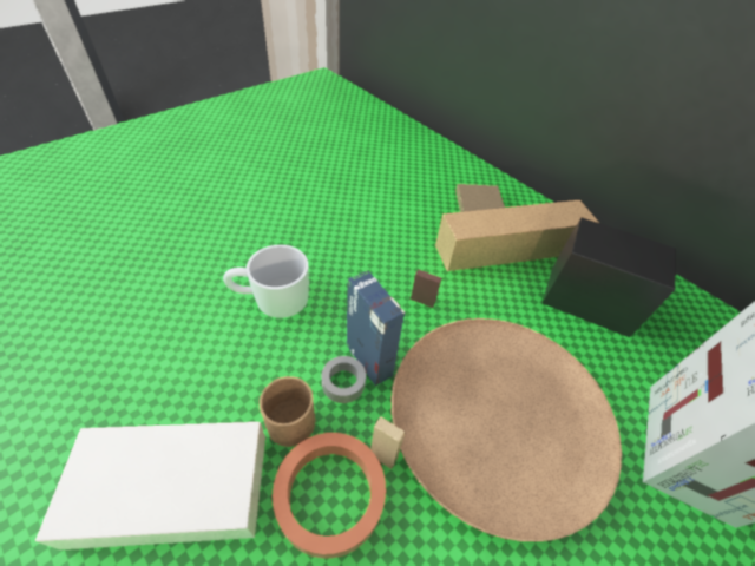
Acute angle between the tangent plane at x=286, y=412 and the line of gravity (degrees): 90 deg
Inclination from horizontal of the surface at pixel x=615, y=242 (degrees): 0 deg
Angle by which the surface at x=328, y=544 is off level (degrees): 0 deg
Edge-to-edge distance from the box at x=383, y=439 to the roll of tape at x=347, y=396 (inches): 2.1 inches
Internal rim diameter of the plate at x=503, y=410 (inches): 9.3 inches
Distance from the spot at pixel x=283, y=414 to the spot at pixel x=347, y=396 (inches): 2.7 inches
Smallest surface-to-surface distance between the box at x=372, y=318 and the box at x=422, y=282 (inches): 3.5 inches
